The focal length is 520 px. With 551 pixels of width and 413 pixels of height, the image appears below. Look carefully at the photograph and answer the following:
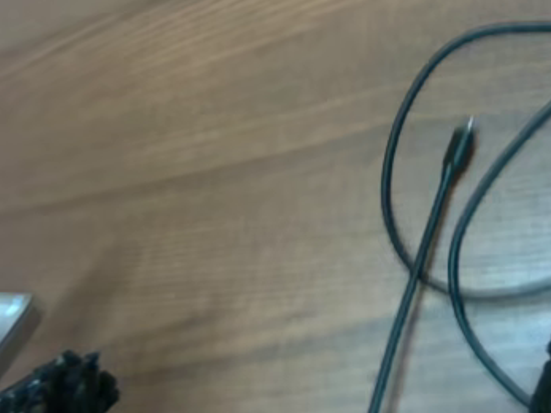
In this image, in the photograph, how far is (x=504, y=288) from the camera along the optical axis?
23.8cm

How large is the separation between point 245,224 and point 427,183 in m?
0.11

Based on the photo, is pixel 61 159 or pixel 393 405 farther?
pixel 61 159

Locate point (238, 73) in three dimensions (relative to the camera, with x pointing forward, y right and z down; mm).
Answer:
(360, -25, -92)

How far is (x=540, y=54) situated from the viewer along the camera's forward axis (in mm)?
261

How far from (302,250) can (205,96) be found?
0.14 m

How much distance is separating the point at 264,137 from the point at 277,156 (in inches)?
0.70

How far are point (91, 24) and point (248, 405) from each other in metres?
0.35

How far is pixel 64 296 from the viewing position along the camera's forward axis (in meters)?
0.38

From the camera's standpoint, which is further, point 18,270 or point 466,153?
point 18,270

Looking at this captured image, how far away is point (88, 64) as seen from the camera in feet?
1.46

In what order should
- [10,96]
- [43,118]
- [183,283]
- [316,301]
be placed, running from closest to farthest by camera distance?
[316,301] < [183,283] < [43,118] < [10,96]

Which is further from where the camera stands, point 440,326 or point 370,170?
point 370,170

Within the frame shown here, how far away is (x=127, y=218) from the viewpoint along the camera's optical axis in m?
0.37

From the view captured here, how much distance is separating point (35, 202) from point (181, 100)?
0.15 meters

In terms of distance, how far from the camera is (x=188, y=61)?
388 millimetres

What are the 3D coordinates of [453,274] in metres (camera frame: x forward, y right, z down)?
(0.249, 0.088, 0.033)

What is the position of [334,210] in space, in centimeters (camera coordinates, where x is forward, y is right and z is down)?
(29.3, 3.4, 0.2)

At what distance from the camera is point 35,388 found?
0.08 meters

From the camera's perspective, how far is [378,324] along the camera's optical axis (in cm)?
26.2

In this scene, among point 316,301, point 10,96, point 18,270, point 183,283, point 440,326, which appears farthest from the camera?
point 10,96

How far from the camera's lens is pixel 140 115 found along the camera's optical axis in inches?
15.53
